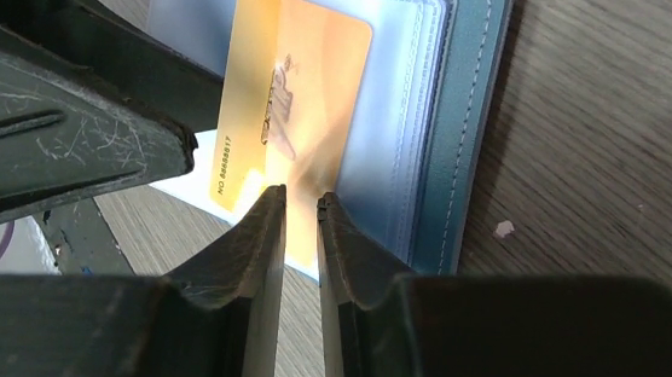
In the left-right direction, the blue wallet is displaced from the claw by 1.4 inches right.
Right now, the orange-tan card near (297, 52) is 1.8 inches from the gripper tips.
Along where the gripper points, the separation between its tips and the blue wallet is 0.5 inches.
